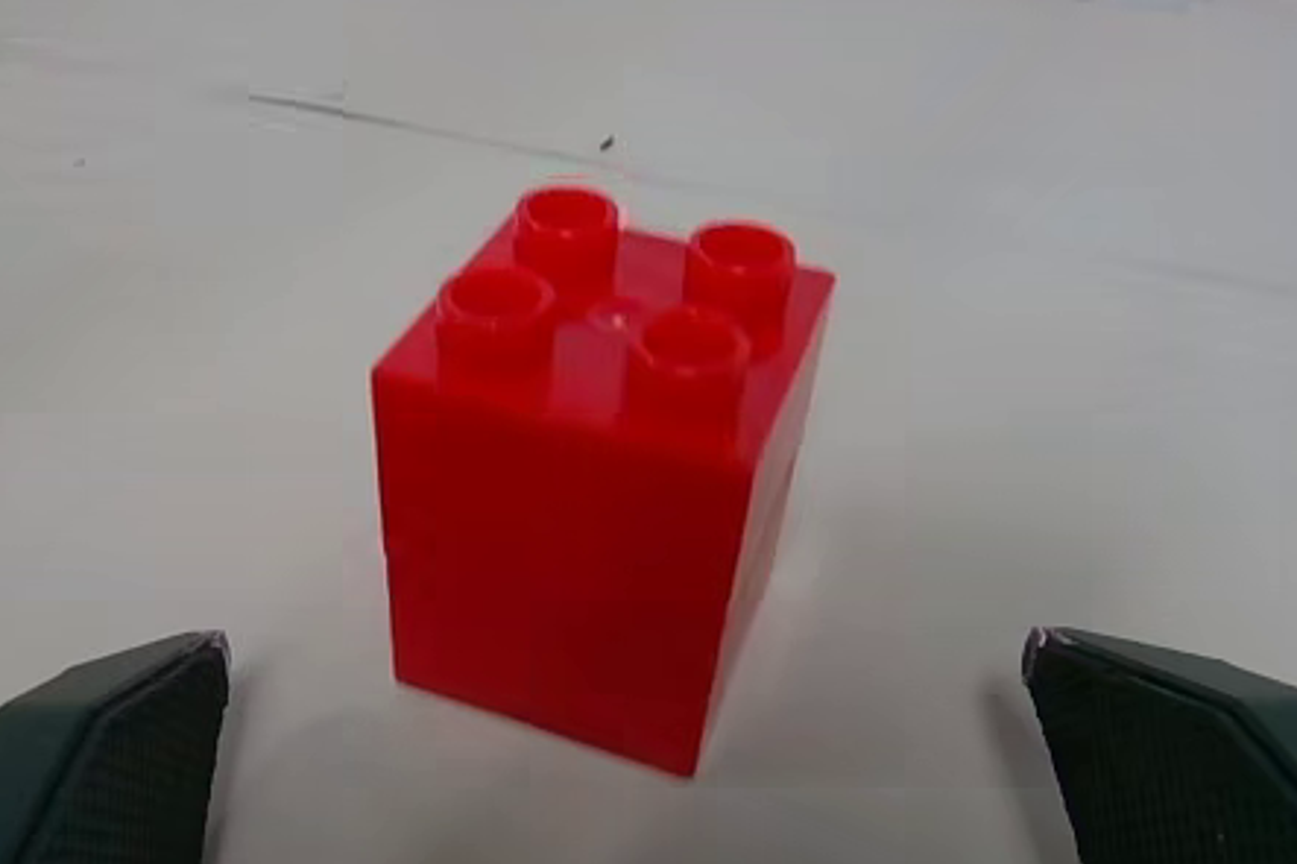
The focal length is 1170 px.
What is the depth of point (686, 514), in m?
0.09
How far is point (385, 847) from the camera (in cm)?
10.5
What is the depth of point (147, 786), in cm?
7.9
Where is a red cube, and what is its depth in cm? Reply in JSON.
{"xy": [598, 481], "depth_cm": 9.5}
